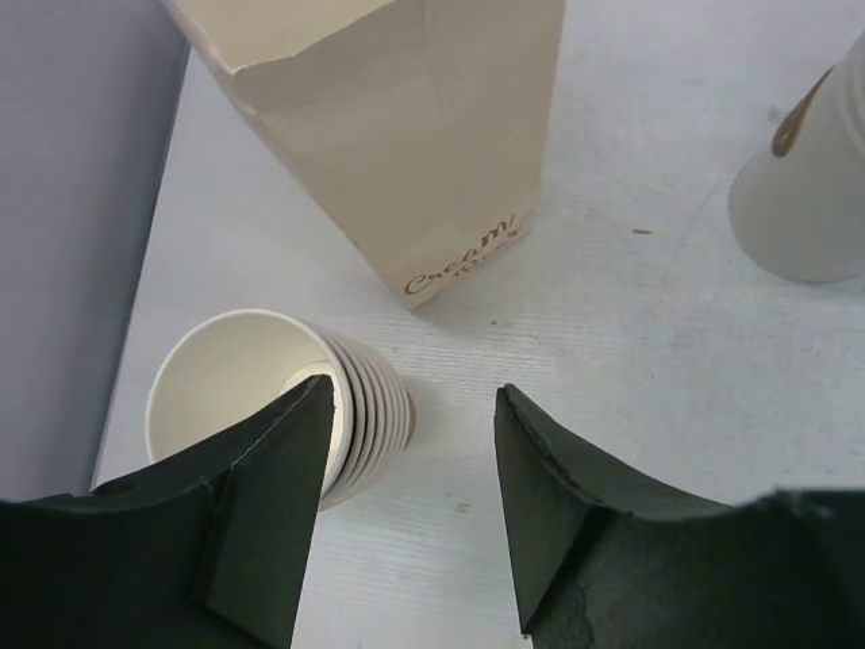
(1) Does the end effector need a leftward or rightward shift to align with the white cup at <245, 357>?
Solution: Left.
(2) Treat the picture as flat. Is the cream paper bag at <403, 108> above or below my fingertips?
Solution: Above.
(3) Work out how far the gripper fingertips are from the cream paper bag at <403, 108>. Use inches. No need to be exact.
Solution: 4 in.
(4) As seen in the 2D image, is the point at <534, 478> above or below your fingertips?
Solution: Below.
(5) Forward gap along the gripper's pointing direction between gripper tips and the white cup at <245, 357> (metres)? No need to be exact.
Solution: 0.06 m.
